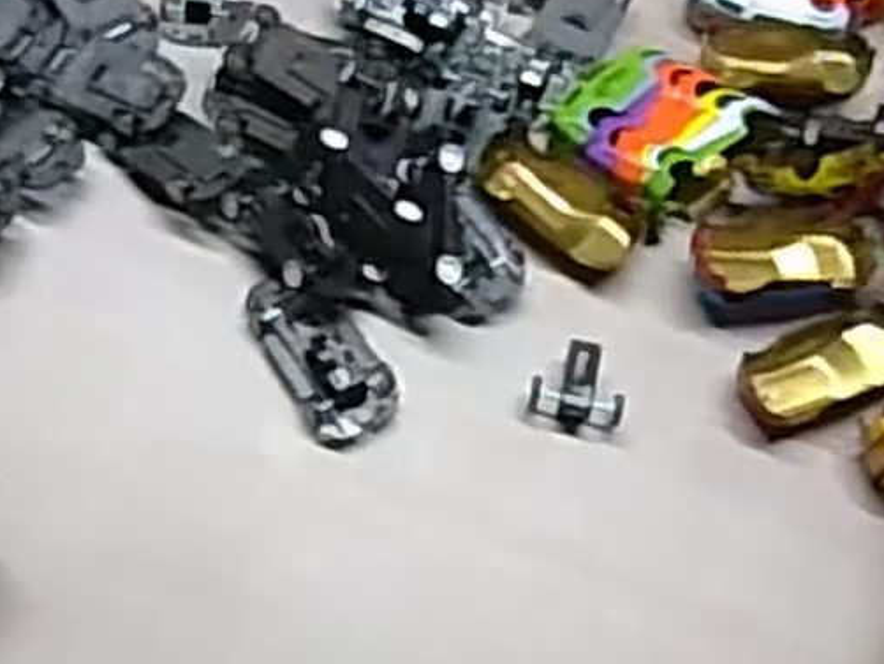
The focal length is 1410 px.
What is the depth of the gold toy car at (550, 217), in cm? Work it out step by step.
Opposite edges: (490, 145), (631, 258)
Physical span ~ 6.6 cm
Span in the image = sqrt((631 - 490)**2 + (258 - 145)**2) = 181 px
Depth = focal length * physical span / span in the image = 1410 * 6.6 / 181 = 51.4 cm
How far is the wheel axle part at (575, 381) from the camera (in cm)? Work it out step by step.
Opposite edges: (526, 398), (626, 398)
Physical span ~ 3.4 cm
Span in the image = 626 - 526 = 100 px
Depth = focal length * physical span / span in the image = 1410 * 3.4 / 100 = 47.9 cm
